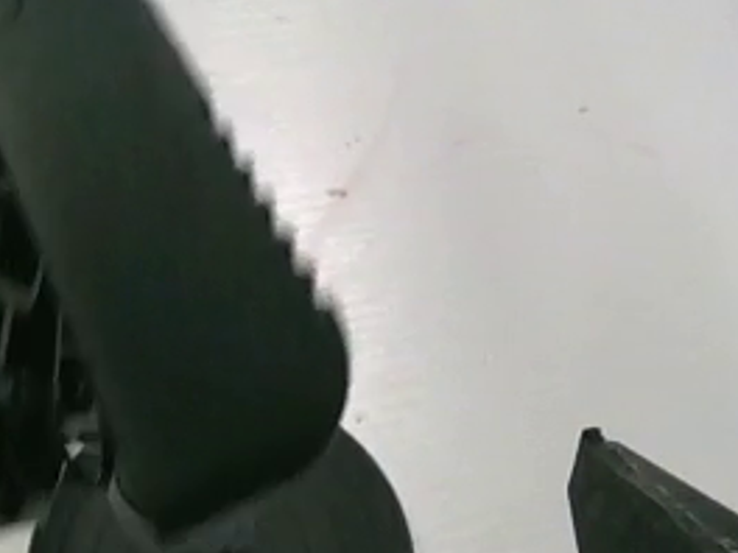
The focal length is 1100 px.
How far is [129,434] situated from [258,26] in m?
0.346

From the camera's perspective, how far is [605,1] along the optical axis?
1.303 feet

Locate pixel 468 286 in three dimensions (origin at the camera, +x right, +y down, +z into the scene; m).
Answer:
(0.031, 0.003, 0.352)

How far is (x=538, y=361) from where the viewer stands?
1.128 feet

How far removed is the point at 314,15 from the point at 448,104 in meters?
0.057

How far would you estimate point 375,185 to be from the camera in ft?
1.191

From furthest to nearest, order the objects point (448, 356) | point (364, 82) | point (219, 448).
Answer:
point (364, 82)
point (448, 356)
point (219, 448)

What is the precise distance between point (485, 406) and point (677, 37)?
0.504 feet

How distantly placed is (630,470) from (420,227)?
233mm

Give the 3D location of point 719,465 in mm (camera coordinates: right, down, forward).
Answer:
(106, 57, 335)

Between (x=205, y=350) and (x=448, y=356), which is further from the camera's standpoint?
(x=448, y=356)

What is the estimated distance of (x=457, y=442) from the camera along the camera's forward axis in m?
0.332

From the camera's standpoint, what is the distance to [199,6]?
1.261 ft

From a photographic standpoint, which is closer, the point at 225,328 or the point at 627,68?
the point at 225,328

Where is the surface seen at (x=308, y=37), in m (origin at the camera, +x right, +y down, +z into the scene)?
(-0.021, -0.082, 0.383)

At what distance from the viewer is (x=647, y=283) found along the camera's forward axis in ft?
1.170

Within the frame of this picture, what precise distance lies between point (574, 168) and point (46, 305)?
32.3cm

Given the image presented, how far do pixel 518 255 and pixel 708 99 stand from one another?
9.1 cm

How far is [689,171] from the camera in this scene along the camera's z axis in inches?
14.69

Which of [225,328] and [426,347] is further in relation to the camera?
[426,347]

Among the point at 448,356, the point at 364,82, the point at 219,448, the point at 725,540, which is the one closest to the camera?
the point at 219,448

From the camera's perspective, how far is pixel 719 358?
0.349m

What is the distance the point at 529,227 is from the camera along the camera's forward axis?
36.1 cm
